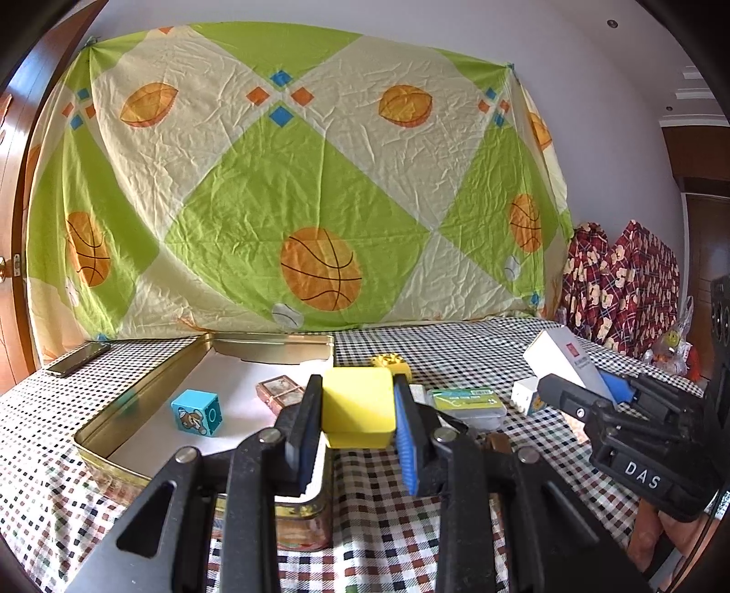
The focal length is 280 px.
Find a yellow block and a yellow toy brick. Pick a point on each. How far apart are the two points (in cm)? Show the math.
Yellow block: at (358, 404), depth ≈ 10.5 cm
Yellow toy brick: at (401, 365), depth ≈ 32.4 cm
Offset in the image plane ≈ 5.9 cm
Depth offset = 32.4 - 10.5 = 21.9 cm
Total distance = √(offset in the image plane² + depth offset²) = √(5.9² + 21.9²) = 22.7 cm
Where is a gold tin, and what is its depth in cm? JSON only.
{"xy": [302, 523], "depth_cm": 11.2}
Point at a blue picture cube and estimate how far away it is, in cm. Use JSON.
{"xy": [196, 410], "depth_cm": 20.8}
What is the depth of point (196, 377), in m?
0.312
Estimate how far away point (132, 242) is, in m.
0.406
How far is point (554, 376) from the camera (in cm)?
13.5
